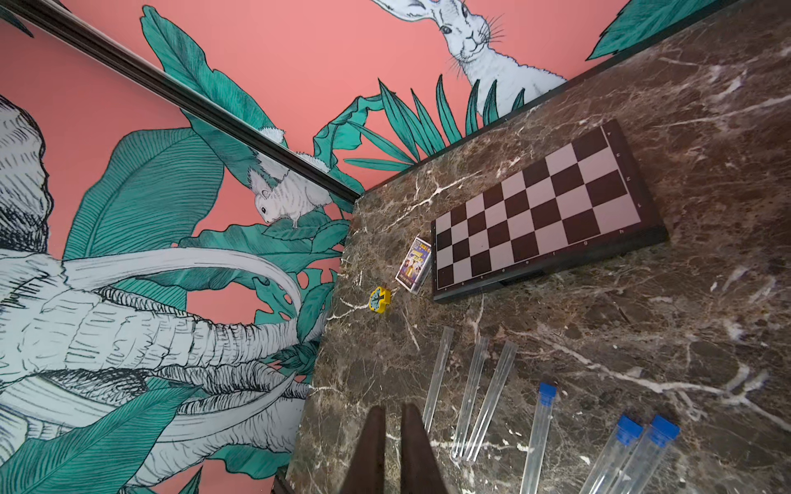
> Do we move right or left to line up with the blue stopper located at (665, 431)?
right
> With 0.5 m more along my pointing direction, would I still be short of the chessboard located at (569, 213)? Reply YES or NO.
NO
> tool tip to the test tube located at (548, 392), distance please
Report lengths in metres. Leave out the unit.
0.276
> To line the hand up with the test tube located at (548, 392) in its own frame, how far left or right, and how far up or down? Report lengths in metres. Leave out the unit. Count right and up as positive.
0.166, -0.168
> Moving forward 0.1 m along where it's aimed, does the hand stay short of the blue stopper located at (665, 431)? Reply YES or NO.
NO
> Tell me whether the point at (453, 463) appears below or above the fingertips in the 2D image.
below
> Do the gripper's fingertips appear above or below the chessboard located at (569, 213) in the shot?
below
